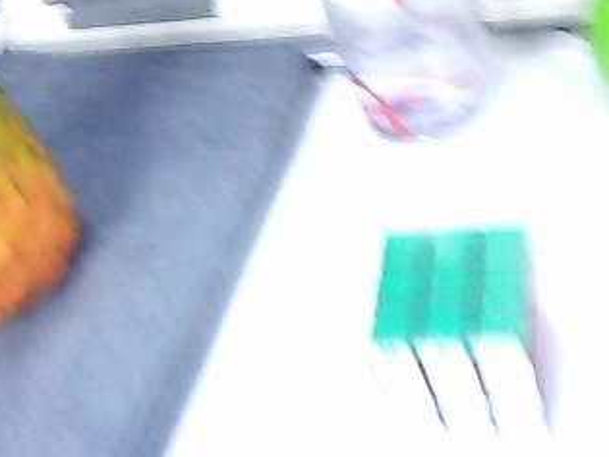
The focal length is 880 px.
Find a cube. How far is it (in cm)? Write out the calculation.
Location: (463, 316)
Edges: (451, 231), (462, 428)
Size in the image = sqrt((462 - 451)^2 + (428 - 231)^2) = 197 px
Actual size ≈ 7.5 cm
Depth = focal length * actual size / size in the image = 880 * 7.5 / 197 = 33.5 cm
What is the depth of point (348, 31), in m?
0.419
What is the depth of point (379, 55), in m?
0.419
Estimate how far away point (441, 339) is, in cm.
30.3
